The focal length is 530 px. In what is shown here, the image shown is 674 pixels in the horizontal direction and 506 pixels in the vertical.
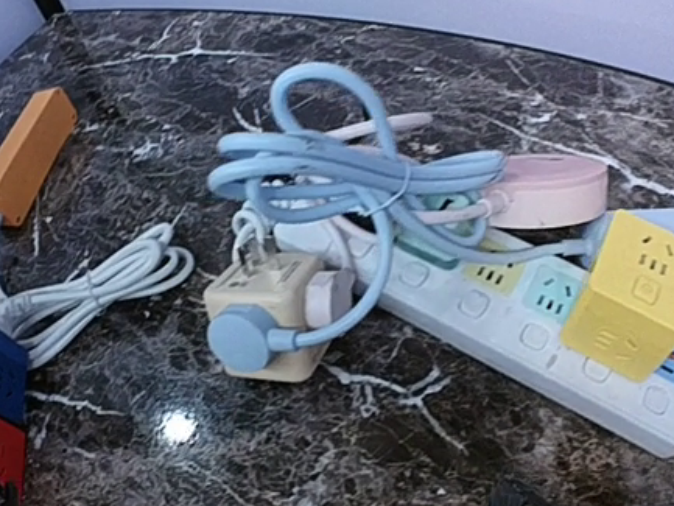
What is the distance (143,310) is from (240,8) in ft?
1.445

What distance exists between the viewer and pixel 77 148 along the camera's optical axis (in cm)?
49.5

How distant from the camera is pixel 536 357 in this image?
28.9cm

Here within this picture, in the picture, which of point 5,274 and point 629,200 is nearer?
point 629,200

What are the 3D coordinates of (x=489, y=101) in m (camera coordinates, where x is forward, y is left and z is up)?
(0.455, -0.139, 0.133)

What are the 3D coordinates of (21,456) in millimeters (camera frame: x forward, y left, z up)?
(303, 212, -143)

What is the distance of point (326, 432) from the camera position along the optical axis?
30.9 cm

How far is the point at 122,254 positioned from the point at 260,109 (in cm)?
20.1

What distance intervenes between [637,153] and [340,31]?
32.8 cm

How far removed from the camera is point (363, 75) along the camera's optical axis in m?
0.496

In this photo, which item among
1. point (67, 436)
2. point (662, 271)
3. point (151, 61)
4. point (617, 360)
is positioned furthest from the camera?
point (151, 61)

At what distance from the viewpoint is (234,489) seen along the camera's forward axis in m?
0.292

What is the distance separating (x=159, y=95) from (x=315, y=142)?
0.383 metres

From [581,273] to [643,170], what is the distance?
0.149 m

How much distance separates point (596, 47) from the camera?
48.2 centimetres

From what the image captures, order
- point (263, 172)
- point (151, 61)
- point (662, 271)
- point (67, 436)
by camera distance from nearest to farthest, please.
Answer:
point (263, 172), point (662, 271), point (67, 436), point (151, 61)

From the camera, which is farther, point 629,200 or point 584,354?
point 629,200

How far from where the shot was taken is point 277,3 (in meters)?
0.604

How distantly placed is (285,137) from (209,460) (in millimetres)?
208

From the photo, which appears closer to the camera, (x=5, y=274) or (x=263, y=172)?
(x=263, y=172)

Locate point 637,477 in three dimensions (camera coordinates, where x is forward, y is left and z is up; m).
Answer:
(0.266, -0.182, -0.130)

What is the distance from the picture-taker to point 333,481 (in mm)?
291

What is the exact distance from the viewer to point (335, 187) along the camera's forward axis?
0.839 feet
